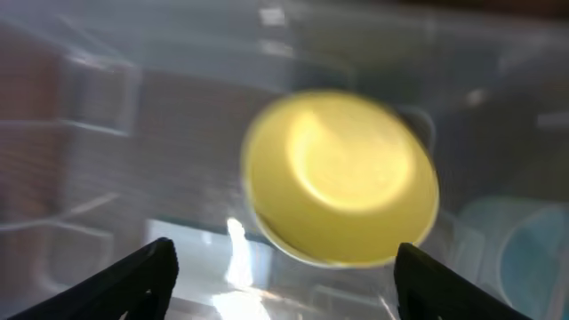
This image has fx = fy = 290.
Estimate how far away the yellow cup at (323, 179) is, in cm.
18.8
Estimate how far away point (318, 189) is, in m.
0.196
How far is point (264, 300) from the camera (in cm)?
26.9
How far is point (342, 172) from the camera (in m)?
0.189
